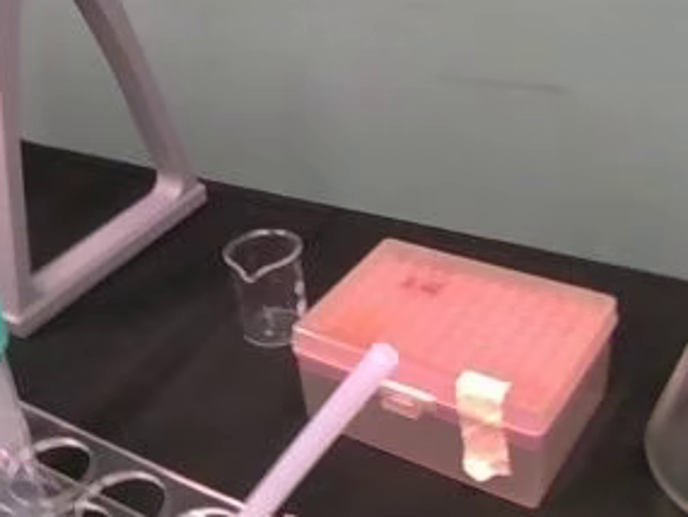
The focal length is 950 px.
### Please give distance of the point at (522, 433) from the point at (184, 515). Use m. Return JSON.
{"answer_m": 0.132}

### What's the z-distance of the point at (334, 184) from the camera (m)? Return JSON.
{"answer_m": 0.951}

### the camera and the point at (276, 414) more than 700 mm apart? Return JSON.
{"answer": false}

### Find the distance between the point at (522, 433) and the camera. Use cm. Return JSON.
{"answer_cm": 36.3}

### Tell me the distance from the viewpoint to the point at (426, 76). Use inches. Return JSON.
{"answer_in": 32.6}

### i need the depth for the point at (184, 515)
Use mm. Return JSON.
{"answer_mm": 308}

